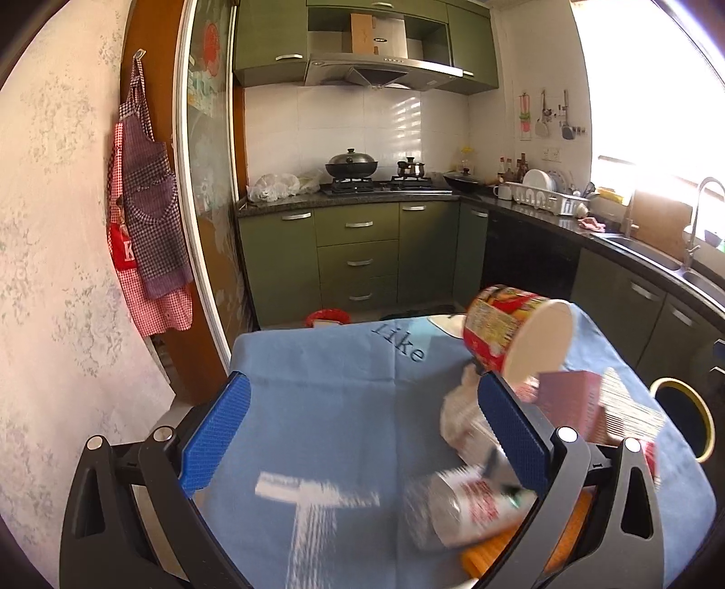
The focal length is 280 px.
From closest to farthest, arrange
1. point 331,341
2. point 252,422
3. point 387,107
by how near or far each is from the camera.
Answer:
point 252,422 → point 331,341 → point 387,107

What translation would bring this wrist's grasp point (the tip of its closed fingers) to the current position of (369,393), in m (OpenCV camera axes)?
(0.012, 0.082, 0.202)

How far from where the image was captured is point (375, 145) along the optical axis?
5.873 ft

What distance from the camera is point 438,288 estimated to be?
1.792m

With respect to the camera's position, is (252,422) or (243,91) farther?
(243,91)

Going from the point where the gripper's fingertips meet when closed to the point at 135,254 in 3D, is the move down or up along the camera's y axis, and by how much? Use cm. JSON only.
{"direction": "up", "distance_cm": 18.5}

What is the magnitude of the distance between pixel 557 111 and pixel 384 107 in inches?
47.92

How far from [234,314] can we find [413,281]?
3.516 feet

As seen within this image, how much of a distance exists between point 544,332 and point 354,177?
154.5 cm

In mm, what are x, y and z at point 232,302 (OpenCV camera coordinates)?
(-571, 17, 1164)

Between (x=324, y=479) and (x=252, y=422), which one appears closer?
(x=324, y=479)

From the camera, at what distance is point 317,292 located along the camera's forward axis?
5.267ft

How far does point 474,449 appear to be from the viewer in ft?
0.715

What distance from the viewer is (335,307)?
167.6 cm

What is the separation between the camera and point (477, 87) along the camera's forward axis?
58.65 inches

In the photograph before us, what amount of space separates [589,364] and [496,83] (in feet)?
6.770

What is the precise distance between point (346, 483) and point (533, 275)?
1.221 m

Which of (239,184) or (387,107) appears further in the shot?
(387,107)

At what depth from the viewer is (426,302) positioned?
5.968 feet

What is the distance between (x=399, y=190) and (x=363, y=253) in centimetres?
44.6

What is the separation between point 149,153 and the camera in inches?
23.88

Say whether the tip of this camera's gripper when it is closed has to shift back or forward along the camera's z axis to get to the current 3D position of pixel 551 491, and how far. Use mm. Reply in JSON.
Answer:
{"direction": "back", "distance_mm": 87}

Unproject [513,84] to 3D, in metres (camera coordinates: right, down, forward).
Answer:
(1.104, -1.541, 1.316)

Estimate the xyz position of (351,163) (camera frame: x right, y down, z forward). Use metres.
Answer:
(-0.044, -0.780, 1.479)

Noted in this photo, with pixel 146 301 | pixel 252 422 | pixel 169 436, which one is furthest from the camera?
pixel 146 301

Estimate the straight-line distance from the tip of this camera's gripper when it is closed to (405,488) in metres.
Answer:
0.174

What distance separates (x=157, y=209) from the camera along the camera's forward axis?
2.252 feet
